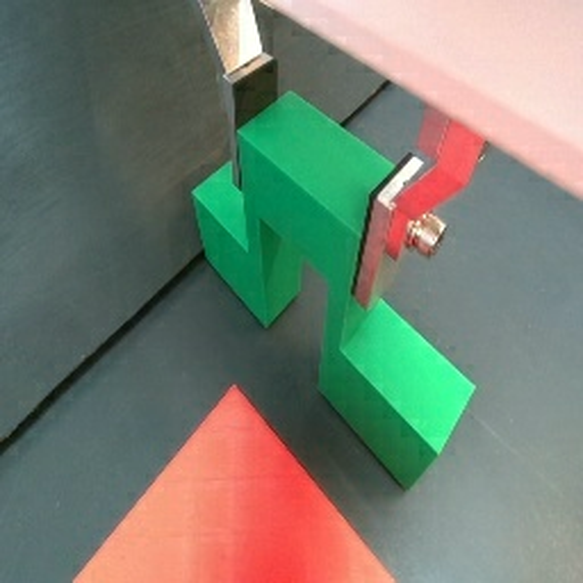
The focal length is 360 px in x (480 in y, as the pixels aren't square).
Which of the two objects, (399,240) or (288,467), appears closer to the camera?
(399,240)

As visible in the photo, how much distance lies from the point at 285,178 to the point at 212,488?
0.298 ft

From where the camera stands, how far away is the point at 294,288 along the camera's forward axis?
0.739 feet

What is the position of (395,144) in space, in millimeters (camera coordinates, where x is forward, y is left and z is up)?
(302, -94, 95)

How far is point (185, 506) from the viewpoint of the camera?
125 mm

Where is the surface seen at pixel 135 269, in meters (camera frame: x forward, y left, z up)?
(0.213, 0.089, 0.011)

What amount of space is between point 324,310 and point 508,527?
0.417 ft

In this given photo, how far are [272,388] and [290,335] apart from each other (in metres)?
0.03

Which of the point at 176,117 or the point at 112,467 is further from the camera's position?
the point at 176,117

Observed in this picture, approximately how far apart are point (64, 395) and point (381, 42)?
0.21 m

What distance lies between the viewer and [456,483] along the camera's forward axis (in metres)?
0.18

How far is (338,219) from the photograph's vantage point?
4.97 inches

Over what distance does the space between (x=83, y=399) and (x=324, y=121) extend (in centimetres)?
17.2

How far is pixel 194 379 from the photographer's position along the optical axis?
0.21m

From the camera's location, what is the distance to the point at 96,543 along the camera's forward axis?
0.17m

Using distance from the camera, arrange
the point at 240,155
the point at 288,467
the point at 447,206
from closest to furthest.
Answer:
1. the point at 288,467
2. the point at 240,155
3. the point at 447,206

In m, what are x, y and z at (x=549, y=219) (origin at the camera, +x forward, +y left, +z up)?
(0.265, -0.199, 0.042)

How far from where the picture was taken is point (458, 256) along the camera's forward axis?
0.814 feet

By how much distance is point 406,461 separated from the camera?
17.2 centimetres

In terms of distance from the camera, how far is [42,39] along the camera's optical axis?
184 mm

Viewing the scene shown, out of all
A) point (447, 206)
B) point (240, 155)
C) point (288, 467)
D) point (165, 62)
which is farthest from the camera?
point (447, 206)

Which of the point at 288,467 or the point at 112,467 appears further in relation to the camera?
the point at 112,467

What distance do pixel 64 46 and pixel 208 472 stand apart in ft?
0.60
